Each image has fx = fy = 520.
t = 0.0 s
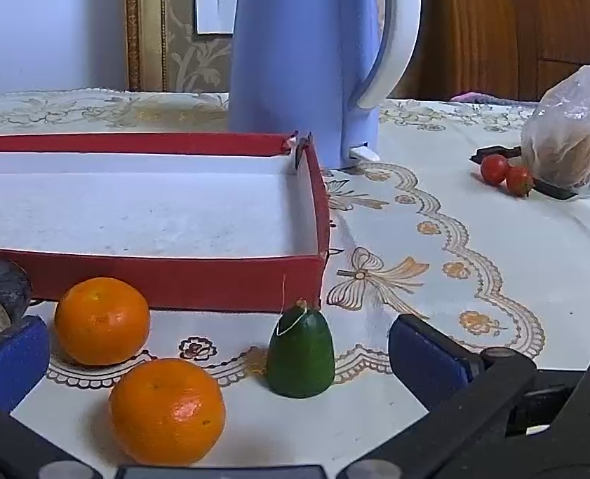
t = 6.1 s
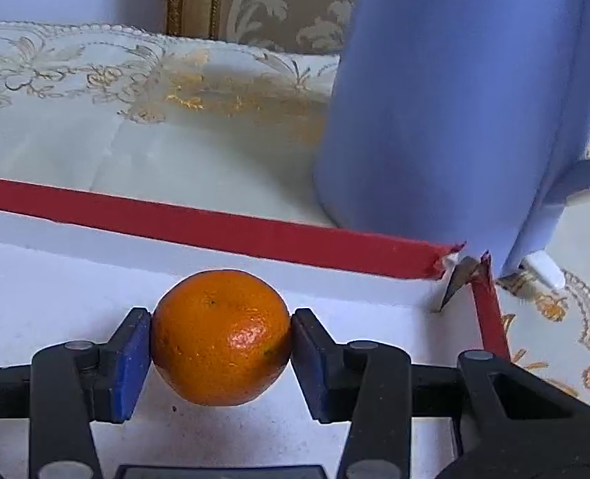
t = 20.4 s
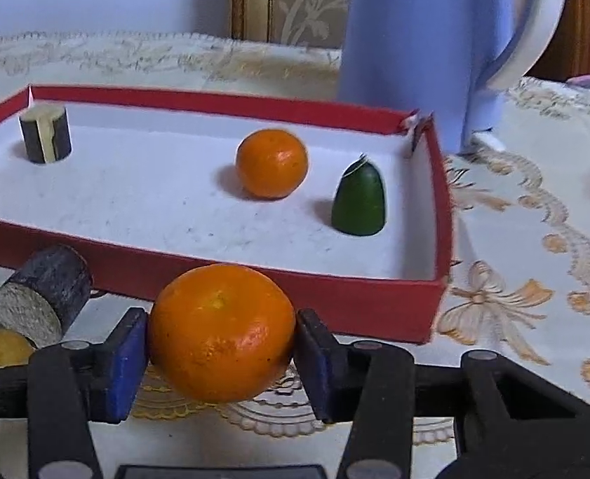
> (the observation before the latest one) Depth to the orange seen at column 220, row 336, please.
0.128 m.
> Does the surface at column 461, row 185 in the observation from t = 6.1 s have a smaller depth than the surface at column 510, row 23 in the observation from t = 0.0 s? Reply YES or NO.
YES.
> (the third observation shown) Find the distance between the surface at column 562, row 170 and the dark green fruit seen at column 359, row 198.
0.224 m.
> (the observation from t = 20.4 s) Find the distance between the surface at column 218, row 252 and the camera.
0.275 m.
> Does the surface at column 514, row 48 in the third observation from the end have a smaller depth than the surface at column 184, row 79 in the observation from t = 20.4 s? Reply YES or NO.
NO.
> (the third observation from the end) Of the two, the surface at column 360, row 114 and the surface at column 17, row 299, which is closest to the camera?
The surface at column 17, row 299.
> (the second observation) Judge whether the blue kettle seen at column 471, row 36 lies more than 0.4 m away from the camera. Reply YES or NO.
NO.
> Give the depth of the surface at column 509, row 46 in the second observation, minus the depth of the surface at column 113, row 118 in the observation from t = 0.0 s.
-0.381 m.
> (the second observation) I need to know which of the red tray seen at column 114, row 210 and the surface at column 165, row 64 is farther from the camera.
The surface at column 165, row 64.
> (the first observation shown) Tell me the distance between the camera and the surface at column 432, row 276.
0.321 m.
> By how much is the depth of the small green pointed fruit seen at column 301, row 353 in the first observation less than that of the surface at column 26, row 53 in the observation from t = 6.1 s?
0.191 m.
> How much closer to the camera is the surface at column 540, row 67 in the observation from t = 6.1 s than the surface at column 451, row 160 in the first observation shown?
0.307 m.
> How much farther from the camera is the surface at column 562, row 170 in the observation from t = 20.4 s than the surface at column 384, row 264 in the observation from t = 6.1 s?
0.168 m.
